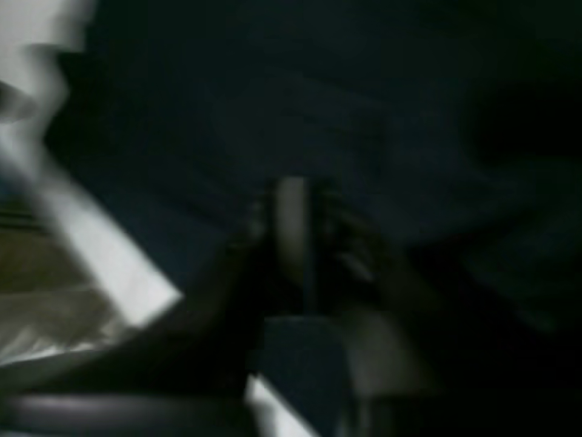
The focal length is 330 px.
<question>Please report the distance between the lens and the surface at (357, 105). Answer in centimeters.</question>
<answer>24.3 cm.</answer>
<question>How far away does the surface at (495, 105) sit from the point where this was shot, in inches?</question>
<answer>7.7 in.</answer>
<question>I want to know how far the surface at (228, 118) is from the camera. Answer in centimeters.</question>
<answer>30.9 cm.</answer>
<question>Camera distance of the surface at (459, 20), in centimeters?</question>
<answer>21.1 cm.</answer>
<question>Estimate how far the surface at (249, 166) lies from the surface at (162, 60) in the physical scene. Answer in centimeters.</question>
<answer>18.3 cm.</answer>
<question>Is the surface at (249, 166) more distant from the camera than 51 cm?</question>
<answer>No.</answer>
